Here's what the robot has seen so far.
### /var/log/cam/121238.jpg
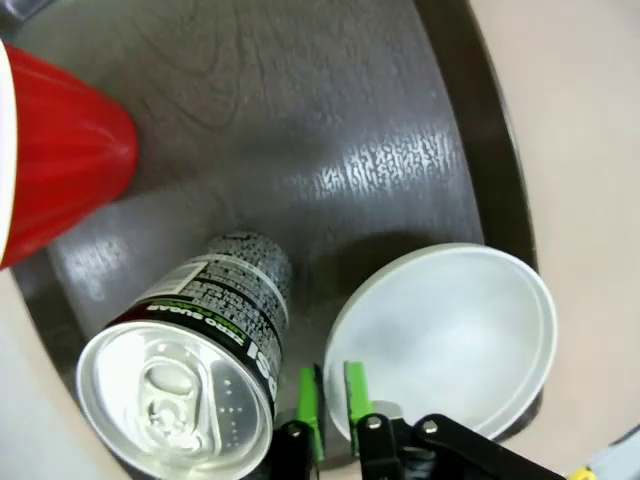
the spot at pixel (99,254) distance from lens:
6.9 in.
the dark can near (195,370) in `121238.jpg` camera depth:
3.4 in.
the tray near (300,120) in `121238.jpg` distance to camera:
6.5 in.
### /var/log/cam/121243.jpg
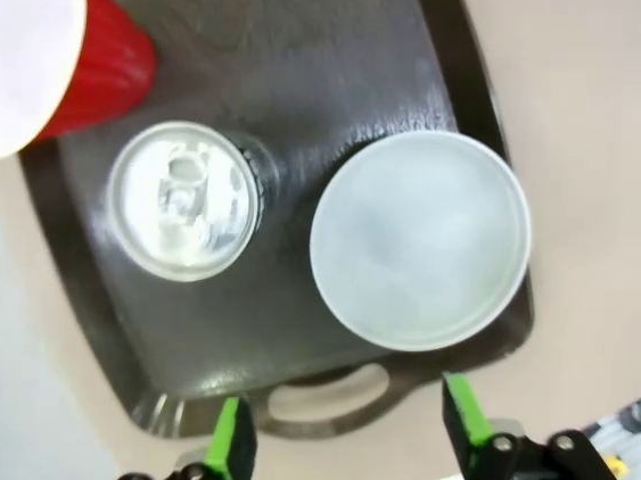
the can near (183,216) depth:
5.4 in.
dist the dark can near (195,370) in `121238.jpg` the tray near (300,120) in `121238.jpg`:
4.8 in.
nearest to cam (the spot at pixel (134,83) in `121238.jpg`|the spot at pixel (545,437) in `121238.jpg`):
The spot at pixel (134,83) in `121238.jpg`.
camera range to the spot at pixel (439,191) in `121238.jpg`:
7.1 in.
